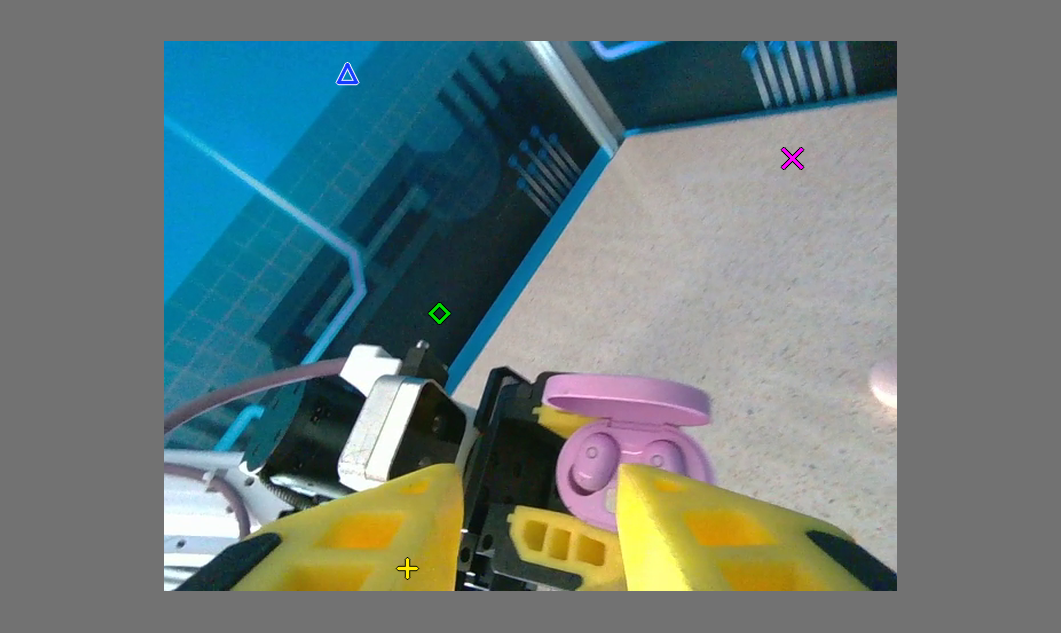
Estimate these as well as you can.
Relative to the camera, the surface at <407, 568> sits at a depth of six centimetres.
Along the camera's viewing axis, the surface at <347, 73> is sixty-five centimetres out.
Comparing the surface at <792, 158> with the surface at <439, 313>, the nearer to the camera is the surface at <792, 158>.
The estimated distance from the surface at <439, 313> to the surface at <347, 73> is forty centimetres.
